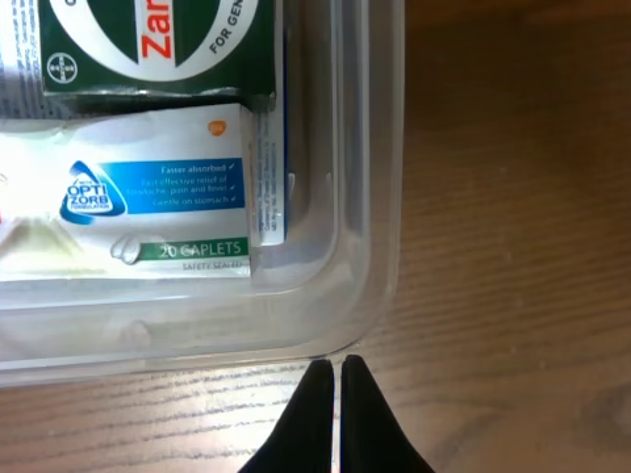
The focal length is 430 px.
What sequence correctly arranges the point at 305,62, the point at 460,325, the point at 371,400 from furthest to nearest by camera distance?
1. the point at 460,325
2. the point at 305,62
3. the point at 371,400

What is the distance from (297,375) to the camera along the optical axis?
0.649 ft

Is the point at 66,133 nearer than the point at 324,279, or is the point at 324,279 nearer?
the point at 66,133

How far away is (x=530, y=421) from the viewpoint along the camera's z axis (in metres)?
0.208

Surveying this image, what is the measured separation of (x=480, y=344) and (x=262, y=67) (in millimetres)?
157

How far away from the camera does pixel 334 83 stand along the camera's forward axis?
17.9 centimetres

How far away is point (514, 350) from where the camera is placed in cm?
20.2

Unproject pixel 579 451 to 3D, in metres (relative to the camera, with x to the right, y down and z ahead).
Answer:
(0.136, 0.111, 0.212)

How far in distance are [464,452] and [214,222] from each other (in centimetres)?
16.8

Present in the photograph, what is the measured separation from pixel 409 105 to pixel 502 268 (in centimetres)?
8.7

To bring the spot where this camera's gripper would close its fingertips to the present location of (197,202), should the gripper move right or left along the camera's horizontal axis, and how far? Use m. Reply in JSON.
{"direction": "left", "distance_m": 0.044}

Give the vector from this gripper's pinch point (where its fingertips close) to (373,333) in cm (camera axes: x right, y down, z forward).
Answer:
(2.3, 1.0, 10.2)

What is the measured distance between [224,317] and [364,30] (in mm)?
137

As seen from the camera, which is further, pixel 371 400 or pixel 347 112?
pixel 347 112

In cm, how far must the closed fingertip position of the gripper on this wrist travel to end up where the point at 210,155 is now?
8.5

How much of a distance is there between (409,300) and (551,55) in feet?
0.414

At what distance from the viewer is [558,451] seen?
0.212 metres

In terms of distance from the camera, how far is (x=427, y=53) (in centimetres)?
18.0

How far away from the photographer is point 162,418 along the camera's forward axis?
19.7 centimetres

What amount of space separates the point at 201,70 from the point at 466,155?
0.116 m

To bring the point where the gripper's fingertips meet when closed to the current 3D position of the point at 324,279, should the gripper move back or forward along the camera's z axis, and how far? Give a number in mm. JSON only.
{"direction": "forward", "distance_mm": 98}

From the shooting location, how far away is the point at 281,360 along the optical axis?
0.196m

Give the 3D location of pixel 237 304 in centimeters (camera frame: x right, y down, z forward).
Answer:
(-3.5, 3.0, 19.2)

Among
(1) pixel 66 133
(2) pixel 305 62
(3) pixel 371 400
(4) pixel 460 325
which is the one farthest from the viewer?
(4) pixel 460 325

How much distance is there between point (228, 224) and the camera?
0.484ft

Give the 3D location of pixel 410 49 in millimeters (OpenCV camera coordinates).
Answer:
(41, -80, 179)

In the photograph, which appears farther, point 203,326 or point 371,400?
point 203,326
